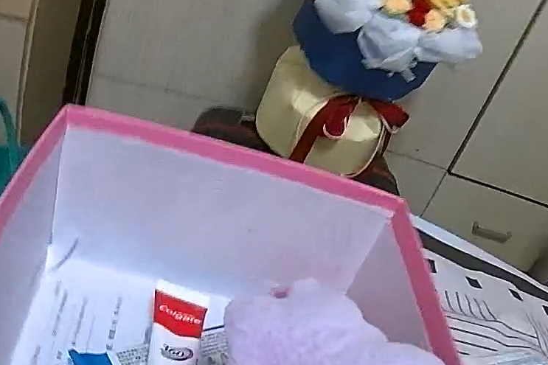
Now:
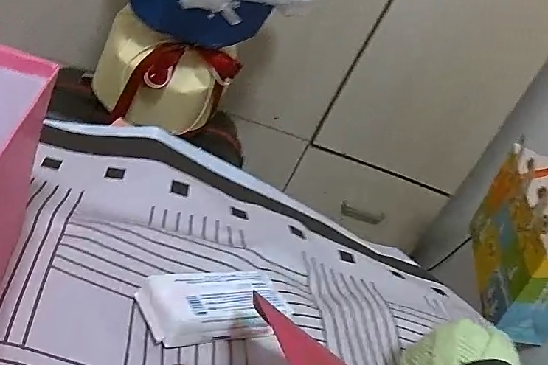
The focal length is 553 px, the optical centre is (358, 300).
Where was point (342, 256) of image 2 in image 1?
[547, 311]
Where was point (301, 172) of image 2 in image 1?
[438, 198]
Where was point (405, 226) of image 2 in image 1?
[529, 244]
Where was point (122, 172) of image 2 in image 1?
hidden
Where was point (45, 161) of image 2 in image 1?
hidden
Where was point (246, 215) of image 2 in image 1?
[480, 284]
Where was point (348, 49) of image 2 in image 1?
[485, 85]
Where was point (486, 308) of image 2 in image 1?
out of view
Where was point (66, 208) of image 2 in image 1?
hidden
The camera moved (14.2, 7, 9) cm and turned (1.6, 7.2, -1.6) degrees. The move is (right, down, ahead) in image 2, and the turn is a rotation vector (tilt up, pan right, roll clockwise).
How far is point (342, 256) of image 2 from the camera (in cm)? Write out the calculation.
Match in image 1: (547, 311)
Lens distortion: too large to triangulate
Estimated depth: about 48.6 cm
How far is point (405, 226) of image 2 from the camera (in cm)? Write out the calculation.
Match in image 1: (529, 244)
Lens distortion: too large to triangulate
Estimated depth: about 120.6 cm
